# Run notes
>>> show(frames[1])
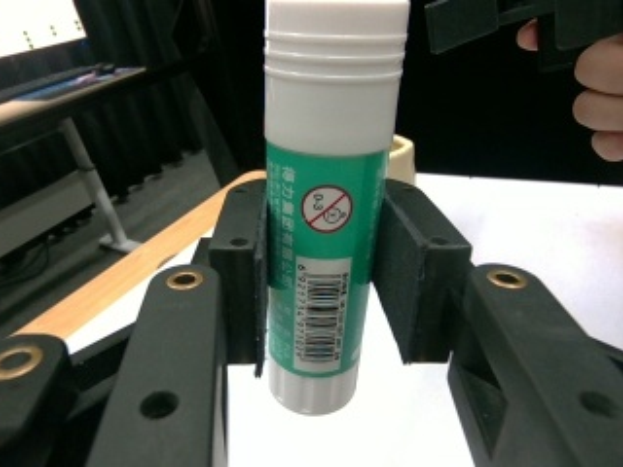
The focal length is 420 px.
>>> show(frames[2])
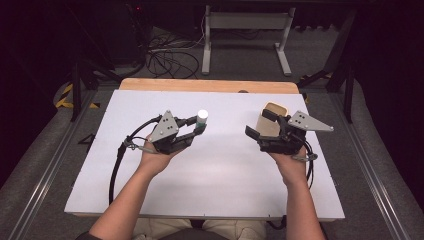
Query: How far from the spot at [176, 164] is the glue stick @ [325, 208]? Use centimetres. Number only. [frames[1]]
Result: 287.7
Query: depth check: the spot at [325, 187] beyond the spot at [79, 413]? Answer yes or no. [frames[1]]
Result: yes
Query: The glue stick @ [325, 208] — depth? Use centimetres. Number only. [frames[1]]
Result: 9.4
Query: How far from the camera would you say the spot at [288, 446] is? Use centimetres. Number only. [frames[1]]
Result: 26.2
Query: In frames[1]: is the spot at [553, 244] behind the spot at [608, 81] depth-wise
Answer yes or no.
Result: yes
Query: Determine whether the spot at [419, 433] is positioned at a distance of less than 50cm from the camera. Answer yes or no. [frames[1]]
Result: yes
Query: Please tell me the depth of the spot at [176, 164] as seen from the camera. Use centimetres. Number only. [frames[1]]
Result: 278.5
